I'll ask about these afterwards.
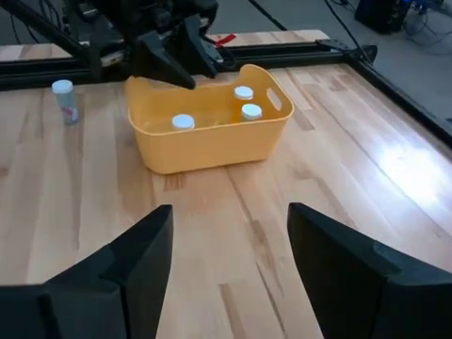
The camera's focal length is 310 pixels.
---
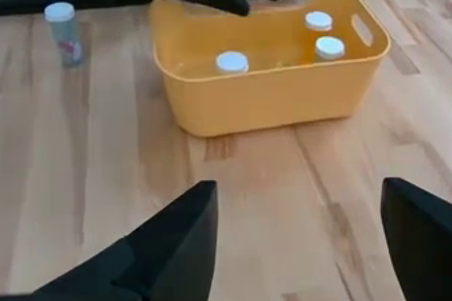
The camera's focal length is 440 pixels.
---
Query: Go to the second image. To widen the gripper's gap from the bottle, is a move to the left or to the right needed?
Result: right
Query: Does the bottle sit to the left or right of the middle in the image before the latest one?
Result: left
